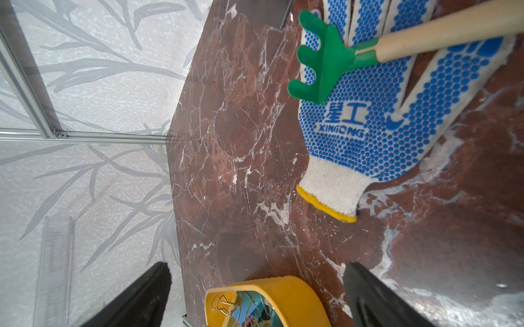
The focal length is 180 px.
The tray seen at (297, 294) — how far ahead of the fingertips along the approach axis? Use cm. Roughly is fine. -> approximately 6 centimeters
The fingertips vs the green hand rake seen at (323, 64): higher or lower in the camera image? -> lower
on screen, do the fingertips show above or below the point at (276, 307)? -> above
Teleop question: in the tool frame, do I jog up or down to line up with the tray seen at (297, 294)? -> down
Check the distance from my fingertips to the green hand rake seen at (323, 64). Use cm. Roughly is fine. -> approximately 19 centimeters
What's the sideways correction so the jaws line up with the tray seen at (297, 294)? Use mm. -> 44 millimeters to the right
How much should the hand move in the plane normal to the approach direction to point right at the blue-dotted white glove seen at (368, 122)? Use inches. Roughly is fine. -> 4 inches to the right and 2 inches up
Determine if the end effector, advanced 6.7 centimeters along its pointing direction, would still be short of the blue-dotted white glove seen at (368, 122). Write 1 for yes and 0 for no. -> 1
